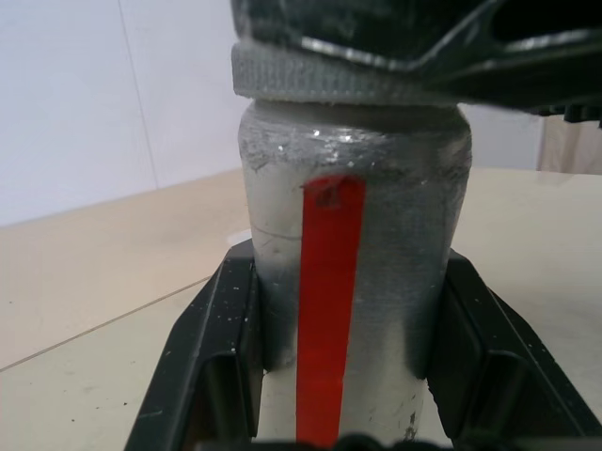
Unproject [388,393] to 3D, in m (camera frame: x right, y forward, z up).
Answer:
(0.017, 0.075, -0.034)

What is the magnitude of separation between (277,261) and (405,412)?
0.05m

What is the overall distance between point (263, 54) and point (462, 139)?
0.113 ft

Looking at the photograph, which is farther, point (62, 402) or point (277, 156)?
point (62, 402)

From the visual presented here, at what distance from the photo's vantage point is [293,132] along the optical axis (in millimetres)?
58

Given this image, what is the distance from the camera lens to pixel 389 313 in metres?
0.07

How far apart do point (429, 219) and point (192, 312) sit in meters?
0.04

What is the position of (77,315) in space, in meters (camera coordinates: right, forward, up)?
(-0.178, 0.291, -0.070)

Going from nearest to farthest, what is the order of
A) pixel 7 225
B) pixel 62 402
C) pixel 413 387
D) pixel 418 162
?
pixel 418 162, pixel 413 387, pixel 62 402, pixel 7 225

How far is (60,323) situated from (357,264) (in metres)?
0.30

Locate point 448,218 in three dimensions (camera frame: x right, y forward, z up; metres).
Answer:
(0.025, 0.063, 0.002)

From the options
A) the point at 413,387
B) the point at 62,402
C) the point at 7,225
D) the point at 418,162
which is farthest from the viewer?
the point at 7,225

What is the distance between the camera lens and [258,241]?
6.9 cm

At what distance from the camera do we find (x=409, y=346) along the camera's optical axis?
0.07m

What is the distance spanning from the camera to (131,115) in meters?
0.62

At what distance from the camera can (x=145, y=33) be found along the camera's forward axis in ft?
2.01

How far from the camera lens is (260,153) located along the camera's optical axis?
0.06m

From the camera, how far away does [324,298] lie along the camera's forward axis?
0.206 ft

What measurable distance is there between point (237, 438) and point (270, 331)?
2.0 cm

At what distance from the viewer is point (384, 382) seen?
73 mm

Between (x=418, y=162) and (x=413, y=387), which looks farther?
(x=413, y=387)

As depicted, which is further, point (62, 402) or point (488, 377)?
point (62, 402)
